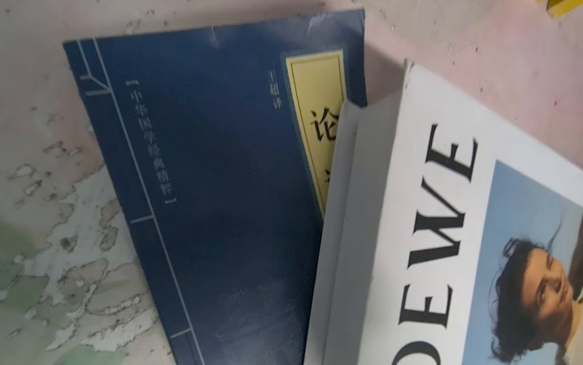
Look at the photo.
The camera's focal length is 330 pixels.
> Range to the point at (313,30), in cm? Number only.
17.5
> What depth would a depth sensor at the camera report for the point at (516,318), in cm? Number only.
16.3
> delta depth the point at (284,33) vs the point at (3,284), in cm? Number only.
3.8
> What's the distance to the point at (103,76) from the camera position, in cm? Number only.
14.6
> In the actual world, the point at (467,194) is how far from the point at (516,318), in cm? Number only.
7.8
